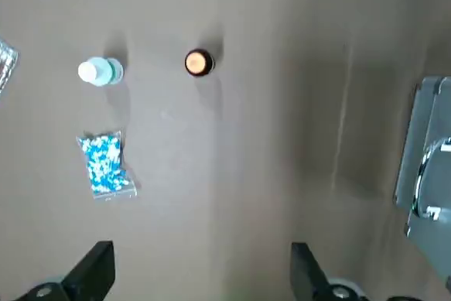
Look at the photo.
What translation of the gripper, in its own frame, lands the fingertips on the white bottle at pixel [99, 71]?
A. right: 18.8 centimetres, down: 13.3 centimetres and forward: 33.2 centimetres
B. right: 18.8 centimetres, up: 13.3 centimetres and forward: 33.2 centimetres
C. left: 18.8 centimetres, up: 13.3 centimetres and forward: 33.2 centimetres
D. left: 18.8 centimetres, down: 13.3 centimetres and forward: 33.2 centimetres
C.
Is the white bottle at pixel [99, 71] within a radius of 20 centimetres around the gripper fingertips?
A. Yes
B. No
B.
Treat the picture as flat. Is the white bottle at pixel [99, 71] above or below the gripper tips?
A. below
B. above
B.
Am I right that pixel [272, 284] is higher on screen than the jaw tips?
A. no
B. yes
A.
